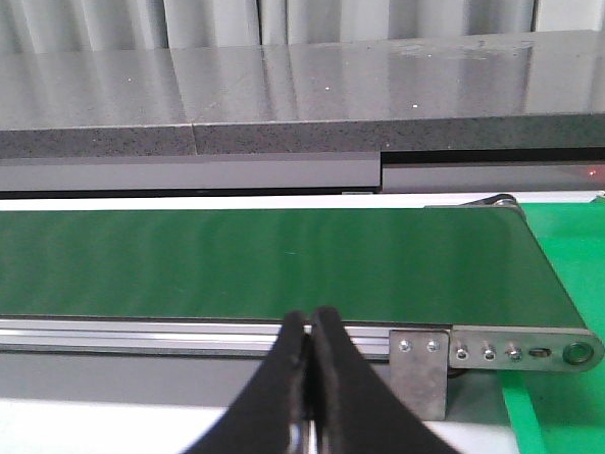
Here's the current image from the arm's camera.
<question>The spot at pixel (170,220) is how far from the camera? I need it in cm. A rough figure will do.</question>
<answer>43</answer>
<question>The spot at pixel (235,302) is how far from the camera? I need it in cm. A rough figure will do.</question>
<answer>32</answer>
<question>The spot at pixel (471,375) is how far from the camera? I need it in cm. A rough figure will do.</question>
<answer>35</answer>
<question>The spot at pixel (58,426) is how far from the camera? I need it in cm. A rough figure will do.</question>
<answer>33</answer>
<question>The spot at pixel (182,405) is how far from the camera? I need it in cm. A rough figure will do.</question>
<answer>34</answer>
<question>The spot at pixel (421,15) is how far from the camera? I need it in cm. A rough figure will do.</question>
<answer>112</answer>
